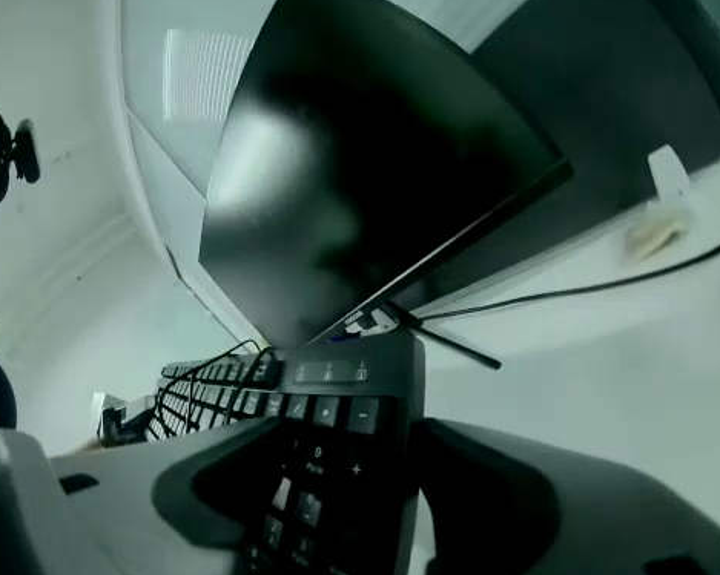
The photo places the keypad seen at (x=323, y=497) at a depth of 0.08 m.
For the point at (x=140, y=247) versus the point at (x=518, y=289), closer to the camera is the point at (x=518, y=289).
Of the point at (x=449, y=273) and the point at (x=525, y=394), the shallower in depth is the point at (x=525, y=394).
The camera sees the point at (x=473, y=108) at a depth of 0.16 m.
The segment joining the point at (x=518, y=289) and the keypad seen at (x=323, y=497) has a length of 0.31 m.
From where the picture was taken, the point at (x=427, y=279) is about 0.40 m away.
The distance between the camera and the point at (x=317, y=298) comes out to 0.37 m.
